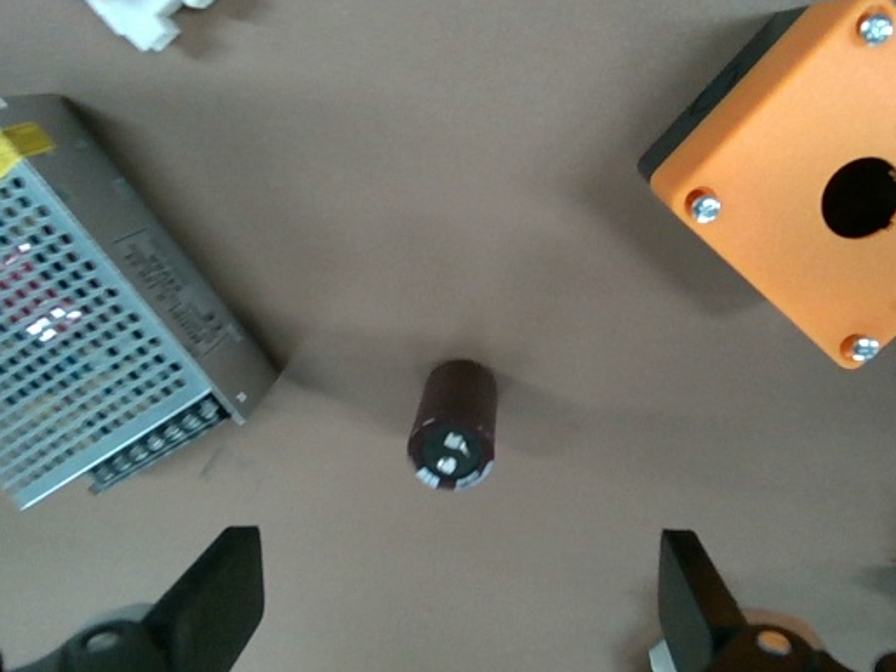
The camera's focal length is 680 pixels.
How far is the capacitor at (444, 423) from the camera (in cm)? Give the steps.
Real size ≈ 2.8 cm
Edges: (414, 422), (495, 427)
Apparent size = √((495 − 414)² + (427 − 422)²) = 81 px
Distance from the camera = focal length × real size / apparent size = 680 × 2.8 / 81 = 23.5 cm
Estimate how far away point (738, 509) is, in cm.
28.8
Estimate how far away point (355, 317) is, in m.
0.261
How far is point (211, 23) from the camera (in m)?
0.224
